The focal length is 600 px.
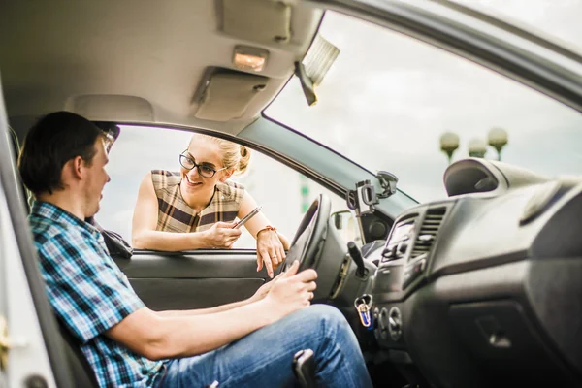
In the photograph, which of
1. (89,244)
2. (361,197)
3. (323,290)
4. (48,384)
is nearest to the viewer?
(48,384)

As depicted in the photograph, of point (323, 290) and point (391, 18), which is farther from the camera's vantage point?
point (323, 290)

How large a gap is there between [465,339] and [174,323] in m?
0.70

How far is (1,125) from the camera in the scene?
961 mm

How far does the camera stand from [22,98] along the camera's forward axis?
6.86 feet

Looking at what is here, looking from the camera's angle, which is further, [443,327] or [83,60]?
[83,60]

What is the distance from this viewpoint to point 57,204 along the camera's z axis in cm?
144

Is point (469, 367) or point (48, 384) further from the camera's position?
point (469, 367)

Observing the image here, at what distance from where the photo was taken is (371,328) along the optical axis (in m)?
1.92

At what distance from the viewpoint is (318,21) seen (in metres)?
1.66

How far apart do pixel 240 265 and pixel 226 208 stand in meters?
0.35

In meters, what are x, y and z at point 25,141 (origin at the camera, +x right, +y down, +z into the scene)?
(-0.66, -0.13, 1.50)

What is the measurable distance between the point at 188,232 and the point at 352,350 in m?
1.37

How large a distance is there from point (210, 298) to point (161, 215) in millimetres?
473

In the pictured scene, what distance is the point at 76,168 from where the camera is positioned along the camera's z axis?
1.47 meters

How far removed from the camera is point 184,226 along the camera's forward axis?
2744 millimetres

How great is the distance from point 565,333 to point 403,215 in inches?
28.4

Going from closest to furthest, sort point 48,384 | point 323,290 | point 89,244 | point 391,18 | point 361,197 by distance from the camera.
point 48,384
point 391,18
point 89,244
point 323,290
point 361,197

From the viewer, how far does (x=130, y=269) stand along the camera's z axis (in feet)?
8.00

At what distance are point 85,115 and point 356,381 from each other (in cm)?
146

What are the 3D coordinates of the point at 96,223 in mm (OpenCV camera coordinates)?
(-729, 111, 2238)

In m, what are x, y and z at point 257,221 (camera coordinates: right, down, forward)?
(-0.14, 0.12, 2.58)

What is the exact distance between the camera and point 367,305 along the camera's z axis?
6.18 ft
